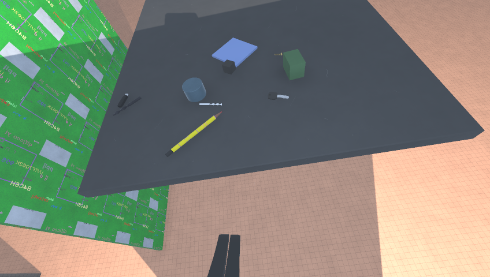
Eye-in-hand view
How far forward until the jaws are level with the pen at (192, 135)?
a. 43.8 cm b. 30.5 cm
b
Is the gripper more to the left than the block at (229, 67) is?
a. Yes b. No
b
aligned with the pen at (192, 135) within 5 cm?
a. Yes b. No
b
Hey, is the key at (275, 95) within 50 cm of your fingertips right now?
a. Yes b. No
a
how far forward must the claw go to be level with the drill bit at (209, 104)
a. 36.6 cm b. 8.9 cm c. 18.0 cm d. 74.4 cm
a
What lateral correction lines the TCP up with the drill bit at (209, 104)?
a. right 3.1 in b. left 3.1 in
b
